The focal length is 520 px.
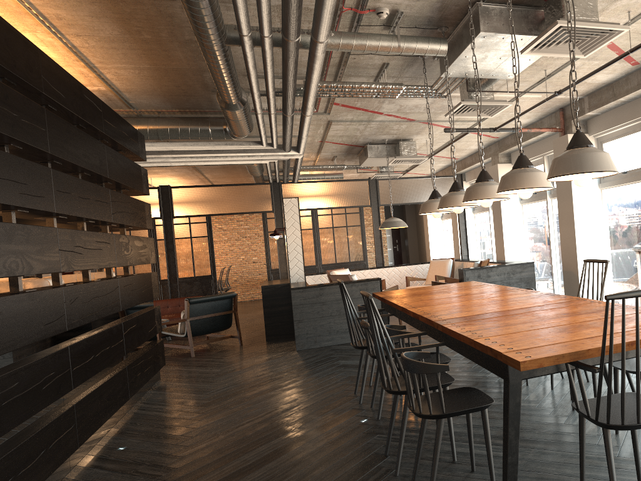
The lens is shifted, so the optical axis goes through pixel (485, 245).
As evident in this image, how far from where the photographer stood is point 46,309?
313 cm

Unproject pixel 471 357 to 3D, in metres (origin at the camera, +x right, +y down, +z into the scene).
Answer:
(-0.08, 0.60, 2.80)

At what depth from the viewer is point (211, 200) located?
33.5 feet

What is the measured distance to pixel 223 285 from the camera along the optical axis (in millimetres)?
14548

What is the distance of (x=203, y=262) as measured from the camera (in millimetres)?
11078

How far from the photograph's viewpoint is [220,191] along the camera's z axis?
1026 cm

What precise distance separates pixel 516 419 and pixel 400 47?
3.12 metres

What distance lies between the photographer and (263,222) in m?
11.5

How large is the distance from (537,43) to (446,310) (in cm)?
211

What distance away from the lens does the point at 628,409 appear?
7.72 feet

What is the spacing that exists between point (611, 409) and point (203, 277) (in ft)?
35.7

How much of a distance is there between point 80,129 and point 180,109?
245 cm

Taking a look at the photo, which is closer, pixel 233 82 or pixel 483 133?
pixel 233 82

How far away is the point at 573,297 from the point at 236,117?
403cm

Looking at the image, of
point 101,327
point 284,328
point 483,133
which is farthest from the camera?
point 483,133

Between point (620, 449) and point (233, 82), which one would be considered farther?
point (233, 82)

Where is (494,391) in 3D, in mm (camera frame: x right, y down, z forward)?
(80, 1212, 4325)

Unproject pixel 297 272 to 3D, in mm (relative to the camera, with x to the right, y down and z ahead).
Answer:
(-2855, 410, 7913)

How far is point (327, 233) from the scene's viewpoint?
39.3 ft

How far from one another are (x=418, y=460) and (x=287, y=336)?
5.73 meters

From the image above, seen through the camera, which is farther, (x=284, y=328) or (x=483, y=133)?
(x=483, y=133)

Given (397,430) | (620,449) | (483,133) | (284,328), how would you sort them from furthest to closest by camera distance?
(483,133) > (284,328) > (397,430) > (620,449)

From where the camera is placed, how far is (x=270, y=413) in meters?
4.26
